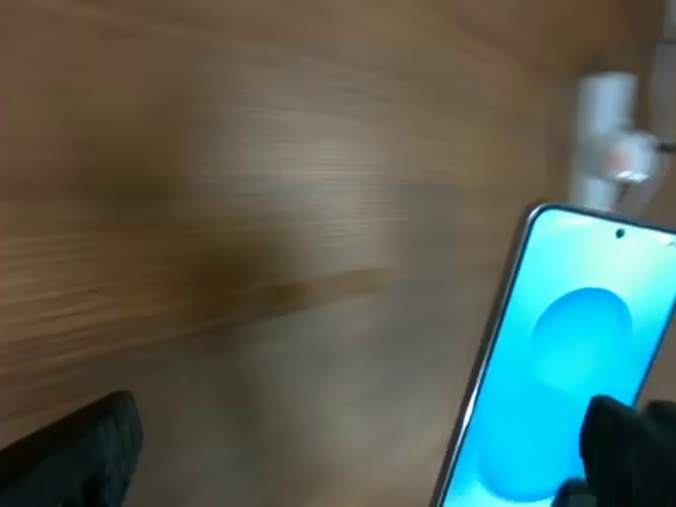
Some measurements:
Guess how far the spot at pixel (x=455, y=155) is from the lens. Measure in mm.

303mm.

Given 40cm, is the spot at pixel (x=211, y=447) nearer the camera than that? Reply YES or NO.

YES.

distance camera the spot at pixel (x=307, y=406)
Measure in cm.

24.6cm.

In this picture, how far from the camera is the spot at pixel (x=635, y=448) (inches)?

2.9in.

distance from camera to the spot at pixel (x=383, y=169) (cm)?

25.1cm.

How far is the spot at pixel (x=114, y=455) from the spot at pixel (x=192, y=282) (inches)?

3.8in.

